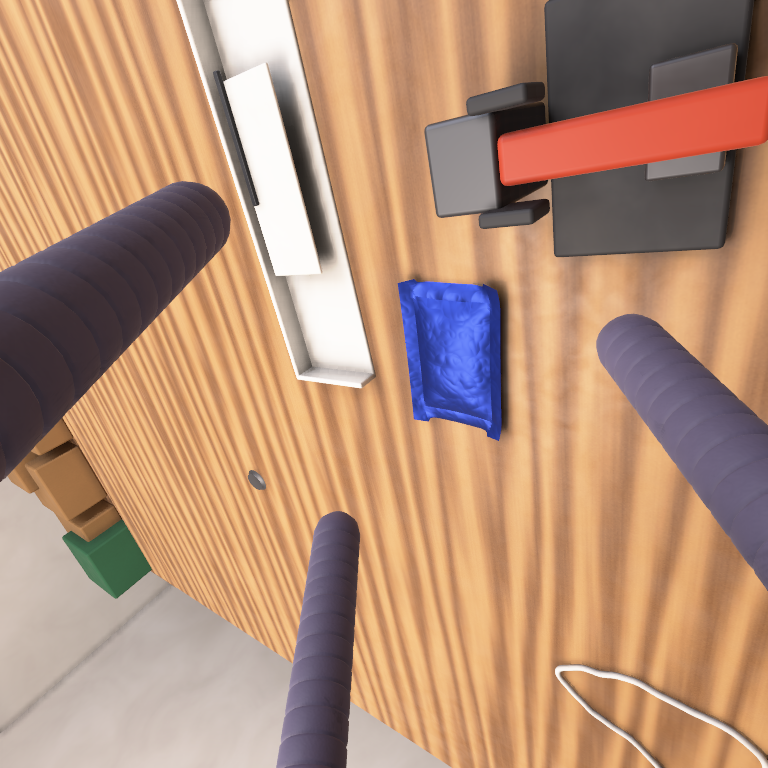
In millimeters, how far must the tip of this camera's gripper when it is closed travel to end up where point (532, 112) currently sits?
287

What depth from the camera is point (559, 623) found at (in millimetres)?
643

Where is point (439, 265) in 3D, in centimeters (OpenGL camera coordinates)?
(5.8, 12.3, -48.3)

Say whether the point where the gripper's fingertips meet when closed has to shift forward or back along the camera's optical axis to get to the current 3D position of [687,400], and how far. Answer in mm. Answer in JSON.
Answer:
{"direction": "back", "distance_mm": 48}

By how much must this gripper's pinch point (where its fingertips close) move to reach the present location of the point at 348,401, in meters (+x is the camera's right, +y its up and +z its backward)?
(-0.053, -0.028, -0.531)

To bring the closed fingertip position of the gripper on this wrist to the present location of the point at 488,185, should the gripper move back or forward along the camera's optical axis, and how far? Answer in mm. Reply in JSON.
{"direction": "forward", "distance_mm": 159}

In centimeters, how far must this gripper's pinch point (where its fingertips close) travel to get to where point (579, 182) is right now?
30.9

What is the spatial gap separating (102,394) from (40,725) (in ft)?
8.260

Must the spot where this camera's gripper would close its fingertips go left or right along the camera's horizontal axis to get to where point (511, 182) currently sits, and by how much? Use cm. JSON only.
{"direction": "right", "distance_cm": 7.8}

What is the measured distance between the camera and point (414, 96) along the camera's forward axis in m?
0.416

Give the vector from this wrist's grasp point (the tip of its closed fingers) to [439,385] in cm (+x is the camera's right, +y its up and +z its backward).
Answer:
(6.3, -0.4, -40.3)

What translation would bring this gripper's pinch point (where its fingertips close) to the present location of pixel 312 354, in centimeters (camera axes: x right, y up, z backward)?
(-10.4, 4.0, -52.0)

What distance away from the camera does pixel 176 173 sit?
647mm

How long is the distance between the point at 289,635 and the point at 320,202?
4.014 ft

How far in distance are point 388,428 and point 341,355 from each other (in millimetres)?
122

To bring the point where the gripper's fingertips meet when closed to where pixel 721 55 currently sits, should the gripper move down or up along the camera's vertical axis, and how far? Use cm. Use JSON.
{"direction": "up", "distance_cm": 19.1}

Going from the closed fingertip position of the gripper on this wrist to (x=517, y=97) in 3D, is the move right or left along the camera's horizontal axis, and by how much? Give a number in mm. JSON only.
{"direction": "right", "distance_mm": 72}

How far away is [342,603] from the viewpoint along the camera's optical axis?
0.461 feet

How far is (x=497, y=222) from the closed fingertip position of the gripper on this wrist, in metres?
0.198

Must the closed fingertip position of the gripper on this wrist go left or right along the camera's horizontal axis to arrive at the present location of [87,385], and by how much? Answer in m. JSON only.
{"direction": "left", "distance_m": 0.039}
